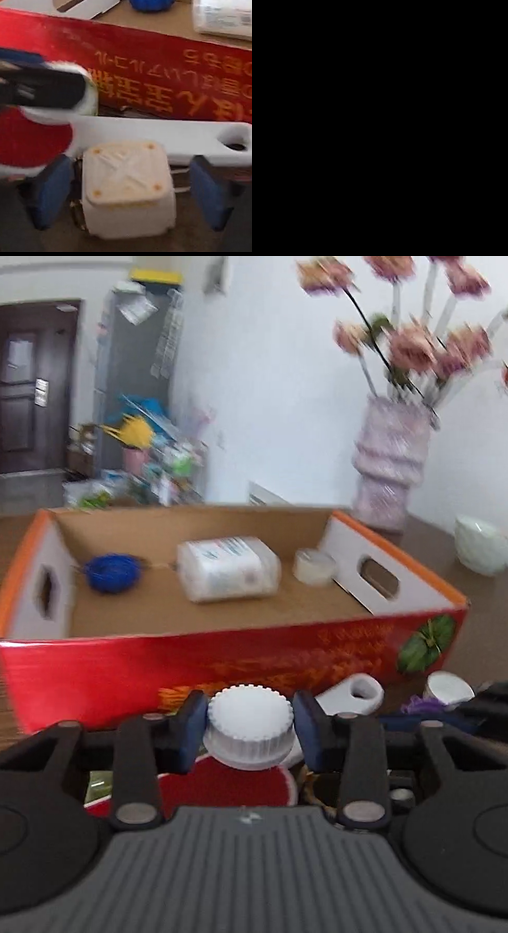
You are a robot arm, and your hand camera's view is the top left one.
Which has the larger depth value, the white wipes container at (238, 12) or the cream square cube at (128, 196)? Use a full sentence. Of the pair the white wipes container at (238, 12) and the cream square cube at (128, 196), the one farther out is the white wipes container.
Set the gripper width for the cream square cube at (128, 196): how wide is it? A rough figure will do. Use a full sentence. The physical width of the cream square cube at (128, 196) comes out to 0.04 meters.
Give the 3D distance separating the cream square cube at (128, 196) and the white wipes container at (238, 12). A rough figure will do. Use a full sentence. The Euclidean distance from the cream square cube at (128, 196) to the white wipes container at (238, 12) measures 0.23 meters.
